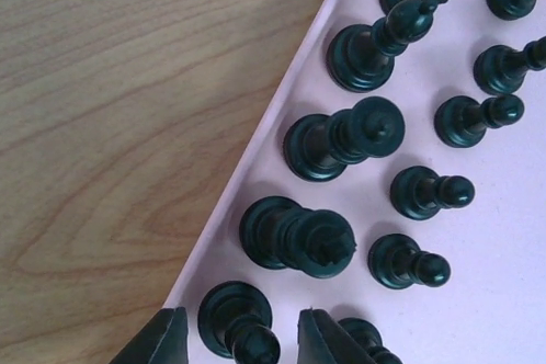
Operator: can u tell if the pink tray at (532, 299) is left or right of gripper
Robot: Right
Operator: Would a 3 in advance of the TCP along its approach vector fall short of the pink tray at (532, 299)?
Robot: No
